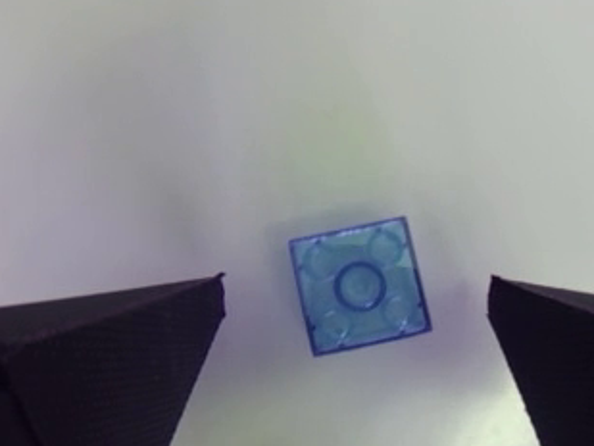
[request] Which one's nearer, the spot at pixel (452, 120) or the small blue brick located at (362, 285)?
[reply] The small blue brick located at (362, 285).
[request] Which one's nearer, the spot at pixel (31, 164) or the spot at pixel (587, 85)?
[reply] The spot at pixel (587, 85).
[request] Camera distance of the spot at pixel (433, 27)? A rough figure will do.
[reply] I'd estimate 13 centimeters.
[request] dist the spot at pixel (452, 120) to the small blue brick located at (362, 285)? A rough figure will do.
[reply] Close to 6 centimeters.
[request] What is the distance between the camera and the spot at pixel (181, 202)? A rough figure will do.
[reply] That's 14 centimeters.
